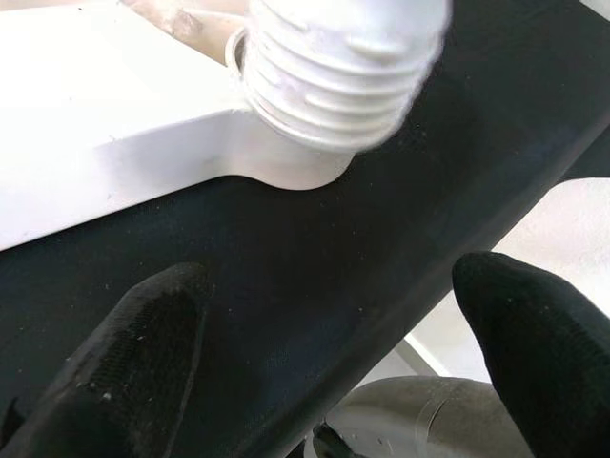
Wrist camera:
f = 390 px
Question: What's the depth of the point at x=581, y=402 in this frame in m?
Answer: 0.060

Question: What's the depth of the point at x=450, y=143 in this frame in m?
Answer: 0.234

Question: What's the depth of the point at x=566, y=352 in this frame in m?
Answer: 0.064

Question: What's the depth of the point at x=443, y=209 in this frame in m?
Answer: 0.209

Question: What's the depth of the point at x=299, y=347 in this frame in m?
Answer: 0.160

